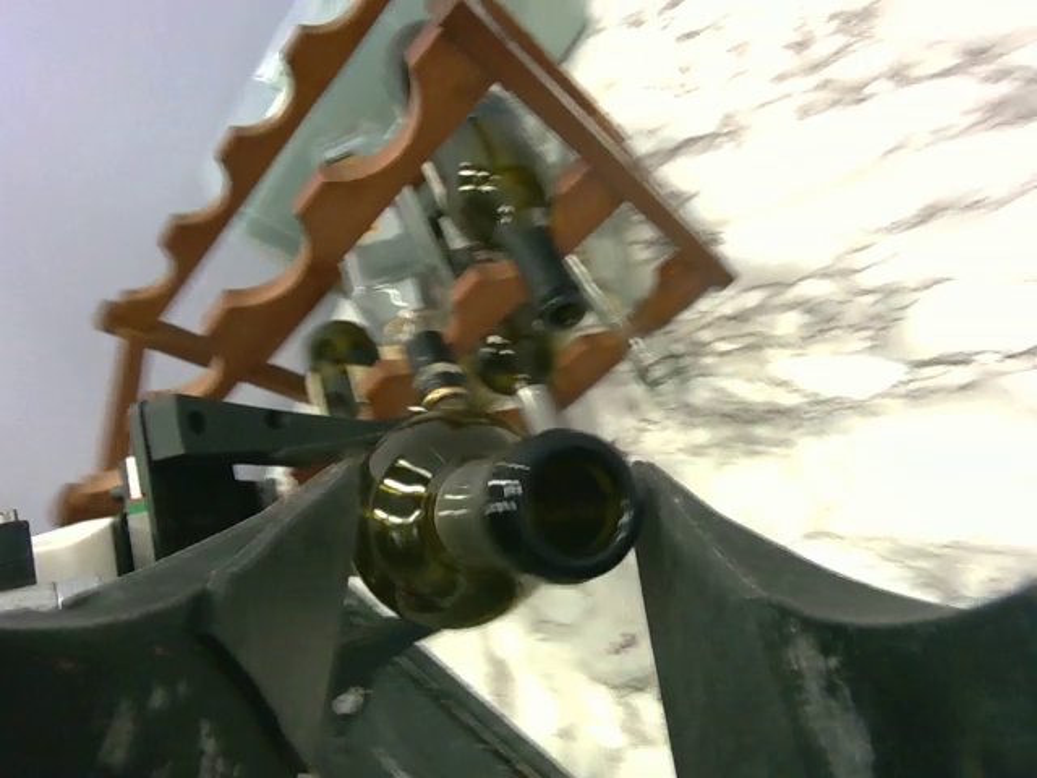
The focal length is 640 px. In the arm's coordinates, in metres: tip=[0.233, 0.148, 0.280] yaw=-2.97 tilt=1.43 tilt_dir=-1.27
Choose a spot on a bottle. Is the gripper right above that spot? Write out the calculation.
Bottle: at (495, 195)
Where the gripper would land: (498, 476)
Gap right in the picture ≈ -0.098 m
Gap up in the picture ≈ 0.235 m
Picture right, in the arm's axes = (cos(yaw), sin(yaw)) = (cos(-2.97), sin(-2.97)) = (-0.985, -0.171)
Picture up, in the arm's axes = (-sin(yaw), cos(yaw)) = (0.171, -0.985)
Move = gap right · picture right + gap up · picture up = -0.098 · (-0.985, -0.171) + 0.235 · (0.171, -0.985) = (0.137, -0.215) m
Goal = tip + move = (0.233, 0.148) + (0.137, -0.215) = (0.370, -0.067) m
Distance to move = √(0.137² + (-0.215)²) = 0.255 m
Lined up (within 0.02 m)? 0.255 ≥ 0.02, so no
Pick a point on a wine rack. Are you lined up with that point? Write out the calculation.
Wine rack: at (470, 49)
Where the gripper would land: (498, 476)
Gap right in the picture ≈ -0.033 m
Gap up in the picture ≈ 0.218 m
Picture right, in the arm's axes = (cos(yaw), sin(yaw)) = (cos(-2.97), sin(-2.97)) = (-0.985, -0.171)
Picture up, in the arm's axes = (-sin(yaw), cos(yaw)) = (0.171, -0.985)
Move = gap right · picture right + gap up · picture up = -0.033 · (-0.985, -0.171) + 0.218 · (0.171, -0.985) = (0.070, -0.209) m
Goal = tip + move = (0.233, 0.148) + (0.070, -0.209) = (0.303, -0.061) m
Distance to move = √(0.070² + (-0.209)²) = 0.220 m
Lined up (within 0.02 m)? 0.220 ≥ 0.02, so no
